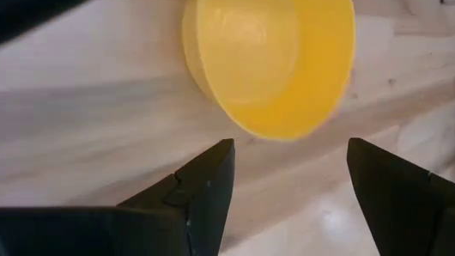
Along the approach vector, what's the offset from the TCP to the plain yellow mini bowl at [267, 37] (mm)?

104 mm.

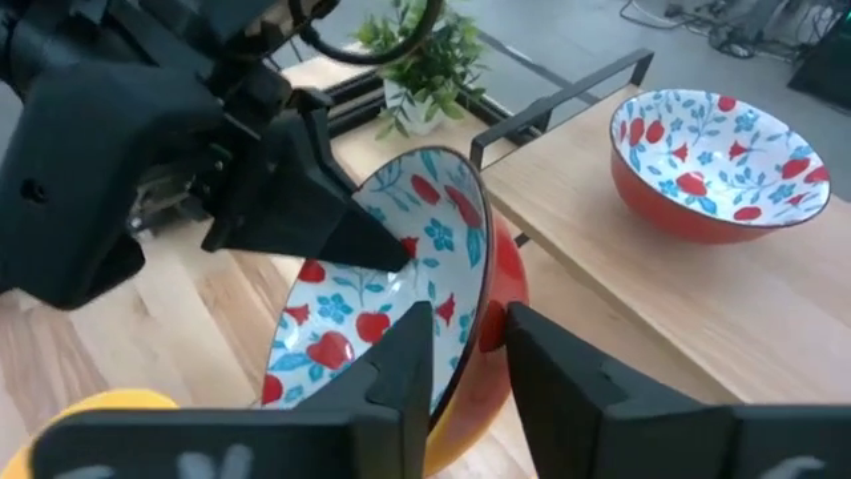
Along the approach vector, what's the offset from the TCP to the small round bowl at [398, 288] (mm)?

76 mm.

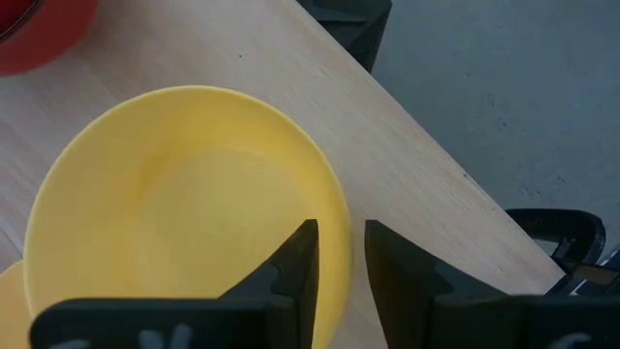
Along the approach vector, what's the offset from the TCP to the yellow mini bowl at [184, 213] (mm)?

40 mm.

